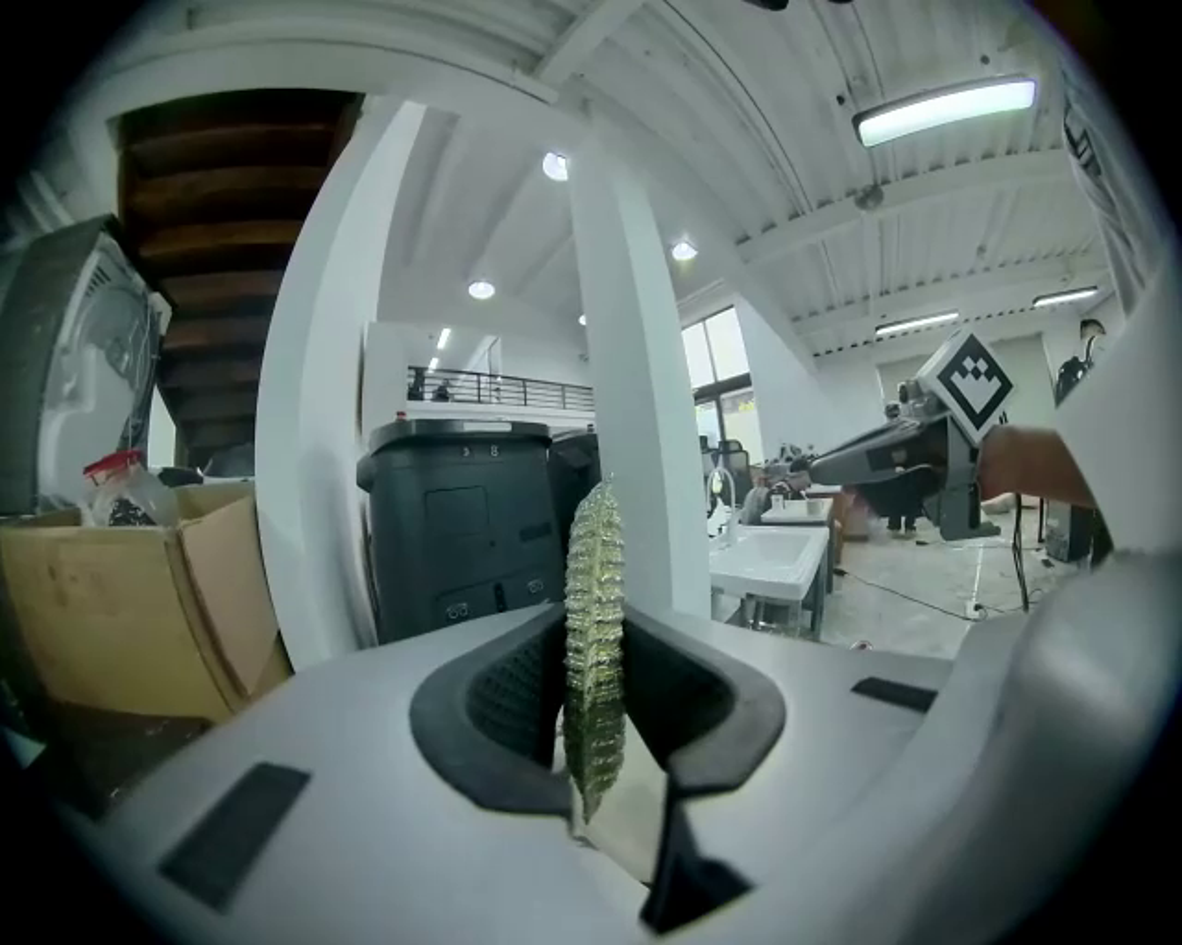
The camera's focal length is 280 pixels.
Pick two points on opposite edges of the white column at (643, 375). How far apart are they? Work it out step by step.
Actual size ≈ 29.1 cm
Edges: (594, 383), (685, 370)
Size in the image = √((685 - 594)² + (383 - 370)²) = 92 px
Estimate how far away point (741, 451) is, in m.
3.32
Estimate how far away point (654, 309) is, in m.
0.78
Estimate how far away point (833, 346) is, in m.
3.64
